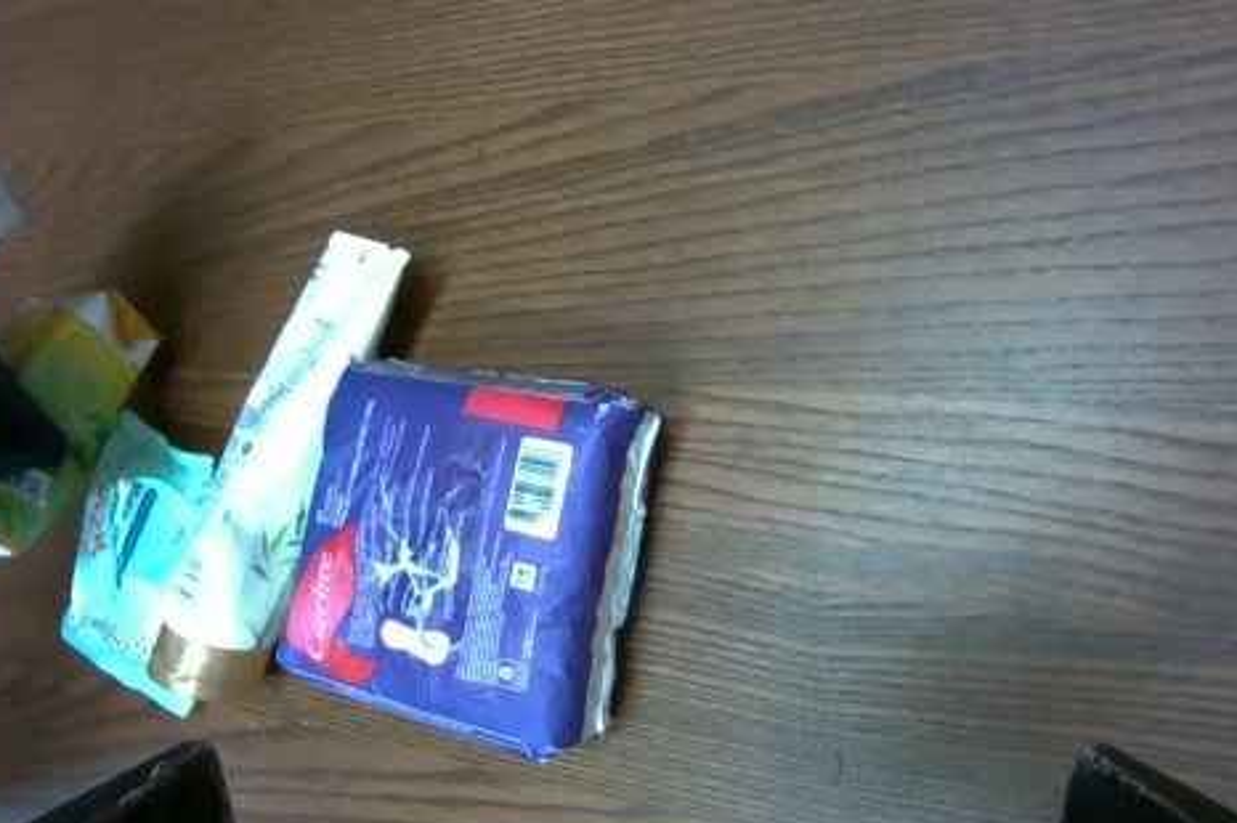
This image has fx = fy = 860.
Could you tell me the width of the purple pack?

12.5 cm

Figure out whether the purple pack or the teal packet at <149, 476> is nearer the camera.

the purple pack

